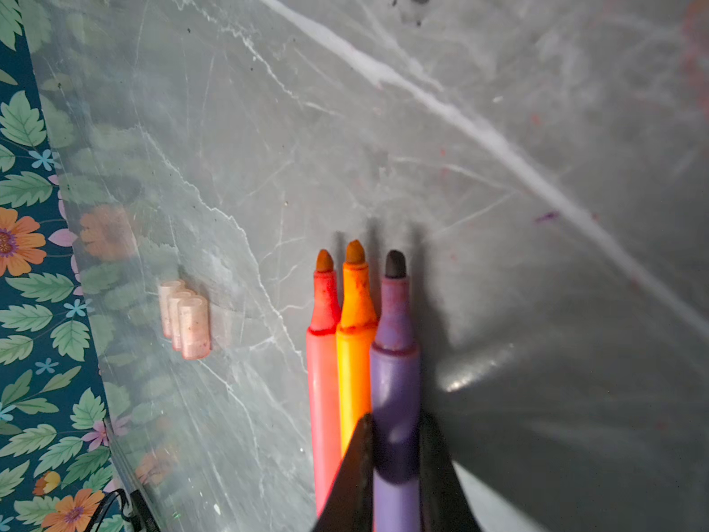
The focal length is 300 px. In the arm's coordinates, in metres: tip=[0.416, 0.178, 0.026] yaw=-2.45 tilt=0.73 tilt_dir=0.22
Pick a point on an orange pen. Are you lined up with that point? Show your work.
Orange pen: at (353, 363)
Spot straight below the gripper: (408, 414)
Offset right in the picture: about -0.010 m
Offset up in the picture: about 0.020 m
Picture right, in the arm's axes = (cos(yaw), sin(yaw)) = (cos(-2.45), sin(-2.45)) = (-0.770, -0.638)
Picture up, in the arm's axes = (-sin(yaw), cos(yaw)) = (0.638, -0.770)
Move = offset right * picture right + offset up * picture up = -0.010 * (-0.770, -0.638) + 0.020 * (0.638, -0.770) = (0.020, -0.009) m
Goal = tip + move = (0.416, 0.178) + (0.020, -0.009) = (0.436, 0.169) m
Length of the move = sqrt(0.020^2 + (-0.009)^2) = 0.022 m
Lined up (within 0.02 m)? 0.022 >= 0.02, so no
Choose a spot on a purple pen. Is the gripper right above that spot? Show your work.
Purple pen: at (395, 372)
Spot straight below the gripper: (408, 414)
Offset right in the picture: about 0.005 m, ignoring height (the point only appears left of the landing spot because of the viewpoint)
Offset up in the picture: about 0.023 m
Picture right, in the arm's axes = (cos(yaw), sin(yaw)) = (cos(-2.45), sin(-2.45)) = (-0.770, -0.638)
Picture up, in the arm's axes = (-sin(yaw), cos(yaw)) = (0.638, -0.770)
Move = offset right * picture right + offset up * picture up = 0.005 * (-0.770, -0.638) + 0.023 * (0.638, -0.770) = (0.011, -0.021) m
Goal = tip + move = (0.416, 0.178) + (0.011, -0.021) = (0.427, 0.157) m
Length of the move = sqrt(0.011^2 + (-0.021)^2) = 0.024 m
Lined up (within 0.02 m)? 0.024 >= 0.02, so no
